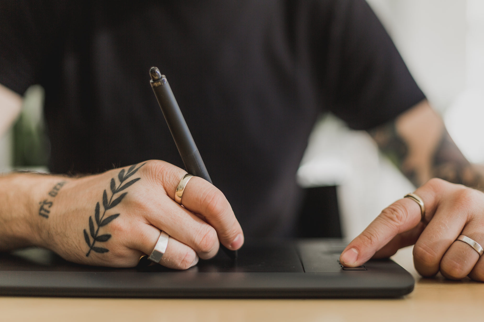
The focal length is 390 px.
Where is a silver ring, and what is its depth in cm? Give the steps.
Location: (159, 247)
Opposite edges: (154, 261), (165, 232)
Apparent size = sqrt((165 - 154)**2 + (261 - 232)**2) = 31 px
Physical size ~ 1.9 cm
Distance from the camera = focal length * physical size / apparent size = 390 * 1.9 / 31 = 23.9 cm
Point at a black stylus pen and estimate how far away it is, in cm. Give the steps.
Location: (180, 132)
Opposite edges: (152, 67), (235, 257)
Apparent size = sqrt((235 - 152)**2 + (257 - 67)**2) = 207 px
Physical size ~ 13.5 cm
Distance from the camera = focal length * physical size / apparent size = 390 * 13.5 / 207 = 25.4 cm
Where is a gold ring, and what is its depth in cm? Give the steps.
Location: (418, 202)
Opposite edges: (410, 192), (425, 222)
Apparent size = sqrt((425 - 410)**2 + (222 - 192)**2) = 34 px
Physical size ~ 2.4 cm
Distance from the camera = focal length * physical size / apparent size = 390 * 2.4 / 34 = 27.5 cm
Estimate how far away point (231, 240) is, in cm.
26.6
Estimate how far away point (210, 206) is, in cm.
25.1
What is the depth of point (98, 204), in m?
0.27
